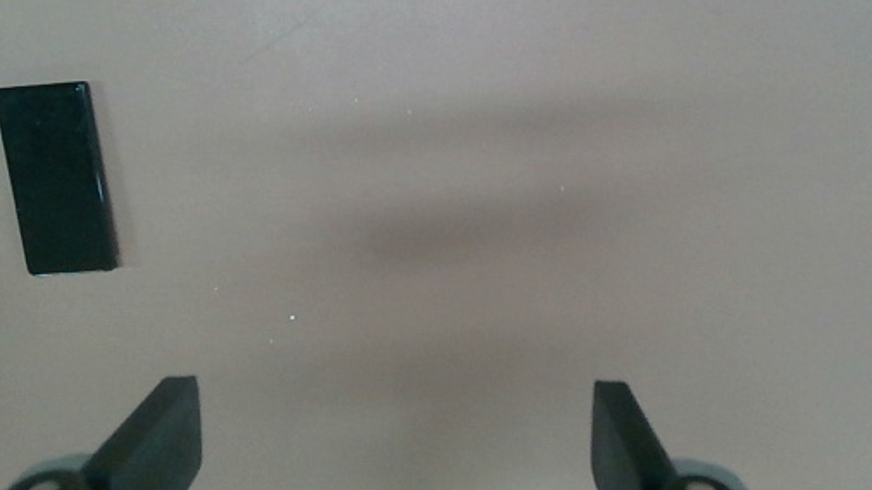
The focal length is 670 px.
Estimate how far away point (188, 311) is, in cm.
57.0
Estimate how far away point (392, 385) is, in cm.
59.0
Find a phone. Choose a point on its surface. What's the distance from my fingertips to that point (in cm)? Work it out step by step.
Where the fingertips would meet: at (403, 395), depth ≈ 16.4 cm
Phone: at (47, 119), depth ≈ 52.7 cm
Forward = object depth - fingertip depth = 52.7 - 16.4 = 36.3 cm
Right of the fingertips ≈ -30.8 cm
Down from the fingertips ≈ -8.6 cm
Total distance = √(forward² + right² + down²) = √(36.3² + (-30.8)² + (-8.6)²) = 48.4 cm
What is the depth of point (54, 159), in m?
0.534
